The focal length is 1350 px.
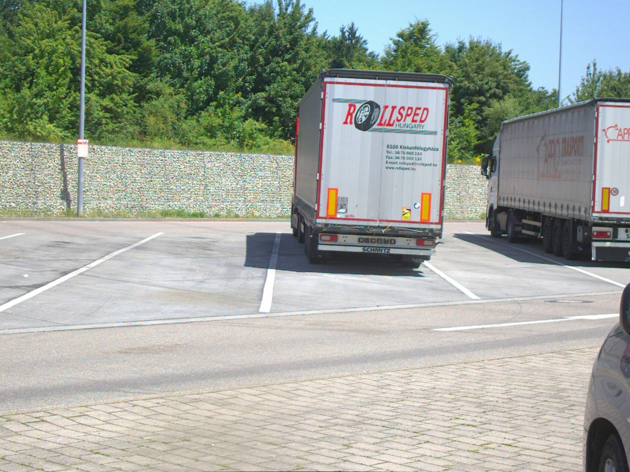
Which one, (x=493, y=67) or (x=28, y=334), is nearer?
(x=28, y=334)

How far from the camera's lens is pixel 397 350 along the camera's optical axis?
14089 mm

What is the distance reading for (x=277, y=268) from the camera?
2739 centimetres

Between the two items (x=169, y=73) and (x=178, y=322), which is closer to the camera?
(x=178, y=322)

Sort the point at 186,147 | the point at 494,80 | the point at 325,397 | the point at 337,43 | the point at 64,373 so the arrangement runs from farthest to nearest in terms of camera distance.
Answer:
1. the point at 494,80
2. the point at 337,43
3. the point at 186,147
4. the point at 64,373
5. the point at 325,397

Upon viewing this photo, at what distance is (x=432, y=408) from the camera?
9.37 meters

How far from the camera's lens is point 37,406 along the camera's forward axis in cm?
966

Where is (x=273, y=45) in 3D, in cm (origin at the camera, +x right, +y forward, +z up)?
(-187, 6044, 847)

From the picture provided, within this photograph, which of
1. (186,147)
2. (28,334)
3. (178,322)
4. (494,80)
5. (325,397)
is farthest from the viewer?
(494,80)

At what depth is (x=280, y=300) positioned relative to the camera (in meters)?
20.9

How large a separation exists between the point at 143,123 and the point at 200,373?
43.8 metres

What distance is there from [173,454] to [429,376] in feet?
12.4

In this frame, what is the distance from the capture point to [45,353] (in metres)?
13.4

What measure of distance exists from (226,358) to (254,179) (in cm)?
4173

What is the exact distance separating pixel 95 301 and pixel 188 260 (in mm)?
8814

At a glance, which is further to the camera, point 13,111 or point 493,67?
point 493,67

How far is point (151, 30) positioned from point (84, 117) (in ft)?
21.4

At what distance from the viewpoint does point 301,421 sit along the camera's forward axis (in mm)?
8638

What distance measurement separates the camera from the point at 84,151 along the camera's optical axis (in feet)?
160

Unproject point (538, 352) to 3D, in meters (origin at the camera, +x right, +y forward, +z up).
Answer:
(2.32, 14.01, -1.20)

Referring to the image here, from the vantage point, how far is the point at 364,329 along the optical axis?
16524 millimetres

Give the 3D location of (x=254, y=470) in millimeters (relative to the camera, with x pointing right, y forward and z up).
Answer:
(-325, 7227, -1250)

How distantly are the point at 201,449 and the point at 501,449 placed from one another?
5.82ft
